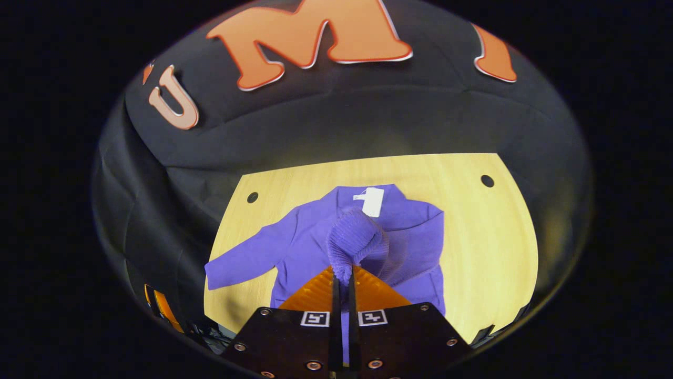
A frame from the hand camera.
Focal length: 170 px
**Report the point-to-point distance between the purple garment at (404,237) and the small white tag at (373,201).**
Just about 0.142 m.

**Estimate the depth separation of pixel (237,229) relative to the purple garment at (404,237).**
Close to 0.147 m.

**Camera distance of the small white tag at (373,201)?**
It's roughly 0.461 m from the lens.

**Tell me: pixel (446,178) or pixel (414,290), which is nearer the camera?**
The closer one is pixel (414,290).

